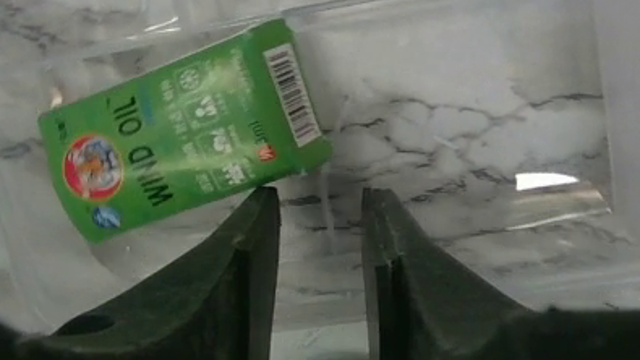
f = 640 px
the green box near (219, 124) left/right from fingers: left by 2.1 centimetres
fingers to the green box forward along the approach axis: 0.7 centimetres
